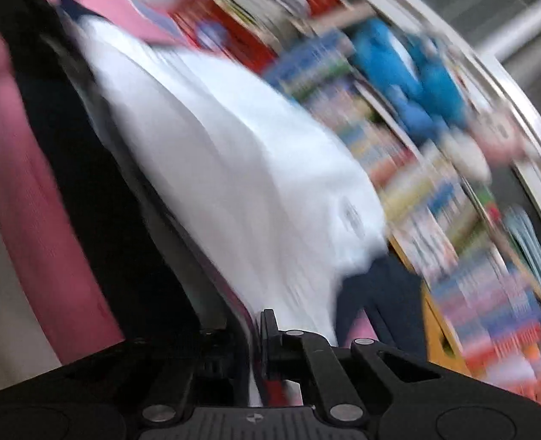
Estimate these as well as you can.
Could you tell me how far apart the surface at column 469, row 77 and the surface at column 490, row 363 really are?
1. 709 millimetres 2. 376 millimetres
1. 709 millimetres
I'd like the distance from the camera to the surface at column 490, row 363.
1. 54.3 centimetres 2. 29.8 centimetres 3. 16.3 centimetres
1. 54.3 centimetres
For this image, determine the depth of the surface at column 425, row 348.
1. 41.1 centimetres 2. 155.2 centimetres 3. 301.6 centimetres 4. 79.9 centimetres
1. 41.1 centimetres
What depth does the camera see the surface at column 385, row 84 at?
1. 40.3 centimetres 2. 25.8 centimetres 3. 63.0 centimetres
3. 63.0 centimetres
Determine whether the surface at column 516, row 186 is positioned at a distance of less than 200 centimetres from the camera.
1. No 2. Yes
2. Yes
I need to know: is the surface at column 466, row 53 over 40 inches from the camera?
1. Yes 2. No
2. No
